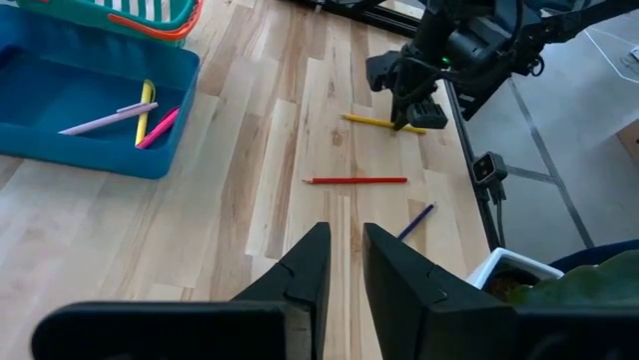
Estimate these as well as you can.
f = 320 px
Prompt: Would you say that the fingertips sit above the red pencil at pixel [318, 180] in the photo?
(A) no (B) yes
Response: (A)

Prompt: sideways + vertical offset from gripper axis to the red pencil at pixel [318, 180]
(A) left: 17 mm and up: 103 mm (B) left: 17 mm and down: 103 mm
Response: (B)

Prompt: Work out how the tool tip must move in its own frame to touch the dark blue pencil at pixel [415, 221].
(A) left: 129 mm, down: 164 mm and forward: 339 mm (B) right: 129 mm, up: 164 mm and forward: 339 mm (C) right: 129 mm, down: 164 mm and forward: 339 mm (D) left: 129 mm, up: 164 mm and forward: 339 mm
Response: (C)

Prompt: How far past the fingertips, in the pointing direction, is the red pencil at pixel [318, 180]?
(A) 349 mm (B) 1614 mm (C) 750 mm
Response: (A)

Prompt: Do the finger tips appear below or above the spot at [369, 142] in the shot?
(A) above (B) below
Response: (B)

